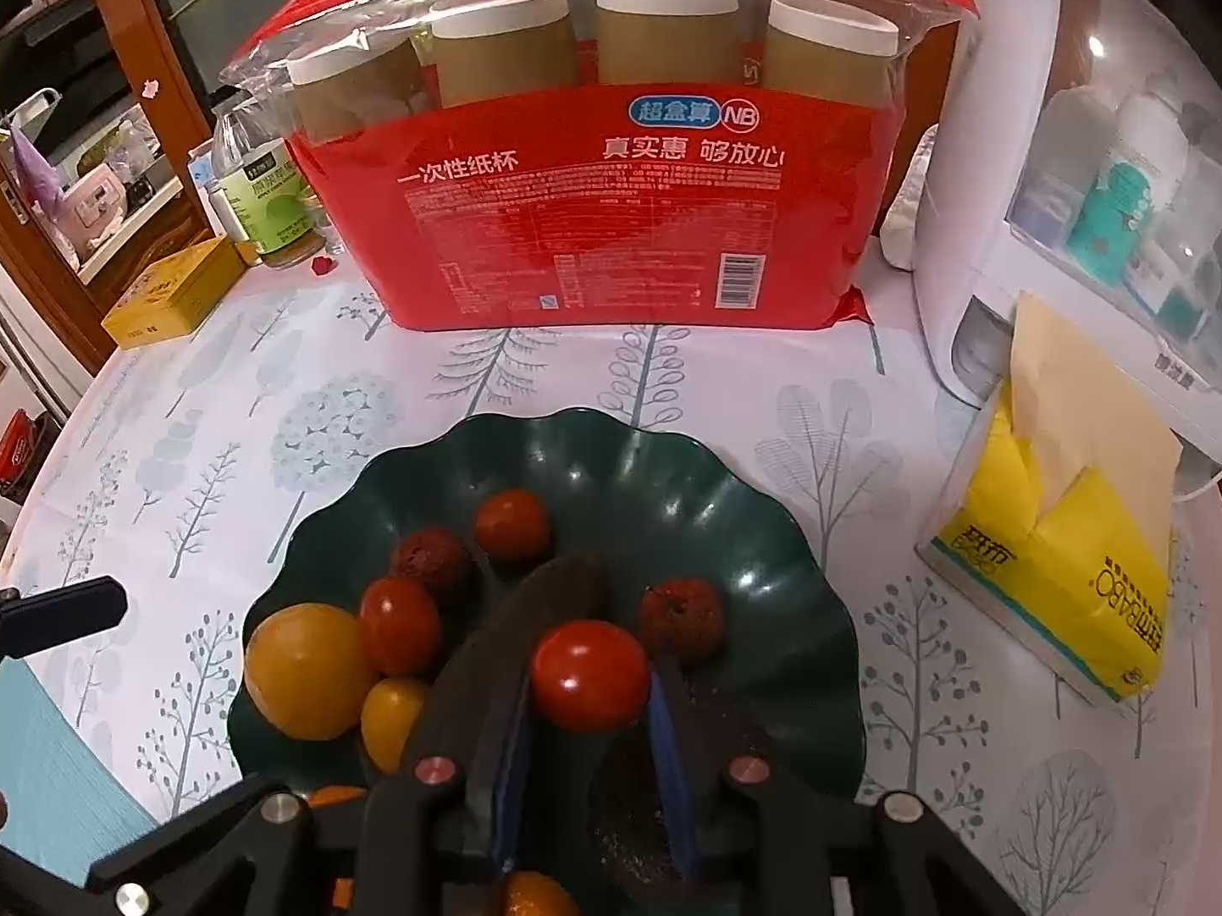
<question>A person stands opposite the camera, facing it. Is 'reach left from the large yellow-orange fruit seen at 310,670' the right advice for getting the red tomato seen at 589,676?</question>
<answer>Yes</answer>
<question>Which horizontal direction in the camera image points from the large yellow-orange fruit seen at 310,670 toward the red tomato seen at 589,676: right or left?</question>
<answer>Right</answer>
